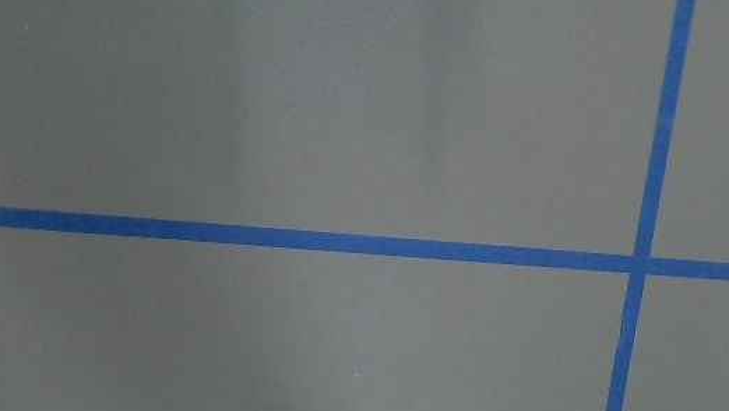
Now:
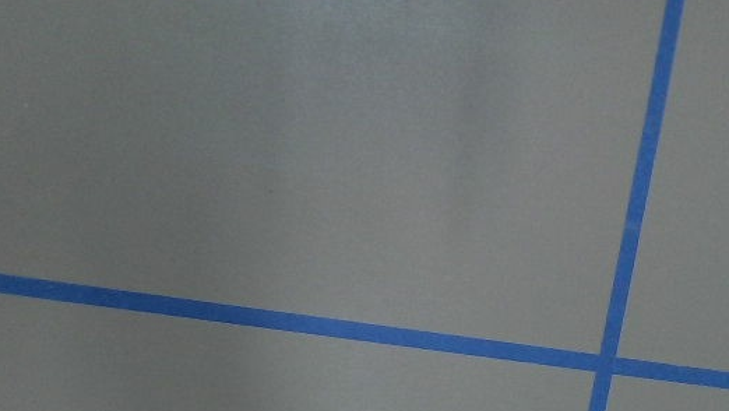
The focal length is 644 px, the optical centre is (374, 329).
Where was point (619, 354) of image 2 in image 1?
[652, 254]
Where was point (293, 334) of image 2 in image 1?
[326, 253]
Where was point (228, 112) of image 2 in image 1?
[242, 21]
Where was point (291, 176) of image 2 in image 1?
[312, 87]
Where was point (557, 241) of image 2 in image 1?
[589, 139]
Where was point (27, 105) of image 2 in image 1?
[30, 26]
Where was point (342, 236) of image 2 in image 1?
[369, 148]
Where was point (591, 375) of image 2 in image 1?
[624, 276]
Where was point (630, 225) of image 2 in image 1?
[663, 119]
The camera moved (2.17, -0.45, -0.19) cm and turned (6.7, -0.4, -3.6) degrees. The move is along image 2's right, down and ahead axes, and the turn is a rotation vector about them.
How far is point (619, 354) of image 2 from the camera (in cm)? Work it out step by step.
Match in image 1: (652, 254)
Lens distortion: small
With the camera's turn undone = (652, 254) rotated by (-6.7, 0.4, 3.6) degrees = (658, 347)
Parallax in x = 658 - 619 = 39 px
Pixels from centre = 658 - 374 = 284 px
Depth = (focal length × move right - pixels from centre × move ahead) / parallax = (644 × 2.17 - 284 × (-0.19)) / 39 = (1397.48 - (-53.96)) / 39 = 1451.44 / 39 = 37.2 cm
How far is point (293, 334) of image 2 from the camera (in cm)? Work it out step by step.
Match in image 1: (326, 253)
Lens distortion: small
With the camera's turn undone = (326, 253) rotated by (-6.7, 0.4, 3.6) degrees = (333, 326)
Parallax in x = 333 - 293 = 40 px
Pixels from centre = 333 - 374 = -41 px
Depth = (focal length × move right - pixels from centre × move ahead) / parallax = (644 × 2.17 - (-41) × (-0.19)) / 40 = (1397.48 - 7.79) / 40 = 1389.69 / 40 = 34.7 cm
